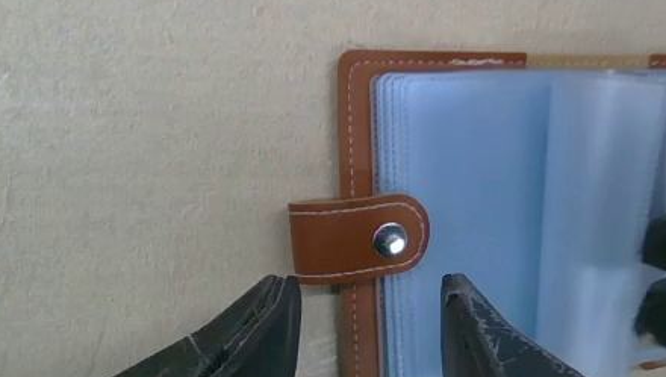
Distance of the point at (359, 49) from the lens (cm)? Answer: about 18.2 cm
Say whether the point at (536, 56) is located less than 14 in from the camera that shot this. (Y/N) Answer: Y
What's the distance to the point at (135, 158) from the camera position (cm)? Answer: about 17.5 cm
